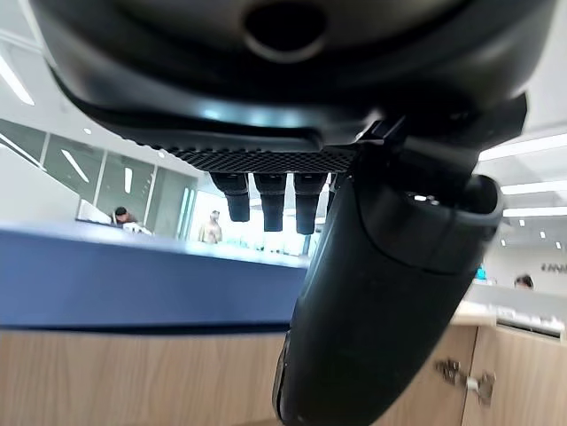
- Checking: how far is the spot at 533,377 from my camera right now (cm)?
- about 44.3 cm
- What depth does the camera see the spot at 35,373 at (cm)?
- about 15.2 cm
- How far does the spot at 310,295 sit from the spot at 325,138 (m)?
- about 0.042 m
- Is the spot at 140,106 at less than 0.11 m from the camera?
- yes
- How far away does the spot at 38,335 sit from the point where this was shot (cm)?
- about 14.6 cm
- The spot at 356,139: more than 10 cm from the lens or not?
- no
